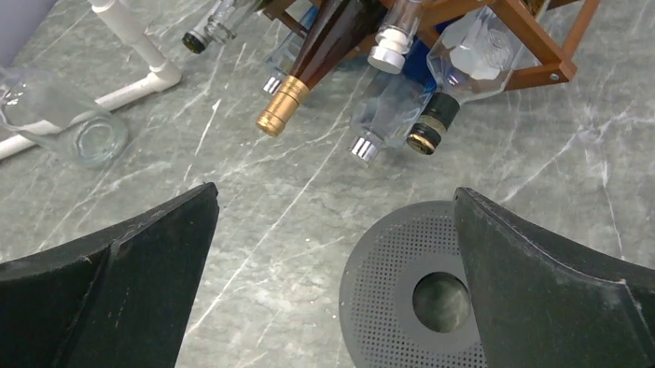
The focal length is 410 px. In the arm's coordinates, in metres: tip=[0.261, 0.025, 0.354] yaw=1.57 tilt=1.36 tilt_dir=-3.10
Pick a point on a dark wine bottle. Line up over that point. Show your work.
Dark wine bottle: at (324, 46)
Going straight down, the gripper lands at: (407, 294)
Error right in the image ≈ -0.064 m
Error up in the image ≈ 0.243 m
Image right, in the arm's axes = (cos(yaw), sin(yaw)) = (cos(1.57), sin(1.57)) = (0.001, 1.000)
Image up, in the arm's axes = (-sin(yaw), cos(yaw)) = (-1.000, 0.001)
Move = error right · image right + error up · image up = -0.064 · (0.001, 1.000) + 0.243 · (-1.000, 0.001) = (-0.243, -0.064) m
New position = tip + move = (0.261, 0.025) + (-0.243, -0.064) = (0.018, -0.039) m
Length of the move = √((-0.243)² + (-0.064)²) = 0.251 m
Already lined up (within 0.02 m)? 0.251 ≥ 0.02, so no
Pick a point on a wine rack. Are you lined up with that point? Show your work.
Wine rack: at (580, 23)
Going straight down, the gripper lands at: (407, 294)
Error right in the image ≈ 0.188 m
Error up in the image ≈ 0.222 m
Image right, in the arm's axes = (cos(yaw), sin(yaw)) = (cos(1.57), sin(1.57)) = (0.001, 1.000)
Image up, in the arm's axes = (-sin(yaw), cos(yaw)) = (-1.000, 0.001)
Move = error right · image right + error up · image up = 0.188 · (0.001, 1.000) + 0.222 · (-1.000, 0.001) = (-0.222, 0.188) m
New position = tip + move = (0.261, 0.025) + (-0.222, 0.188) = (0.039, 0.213) m
Length of the move = √((-0.222)² + 0.188²) = 0.291 m
Lined up (within 0.02 m)? 0.291 ≥ 0.02, so no
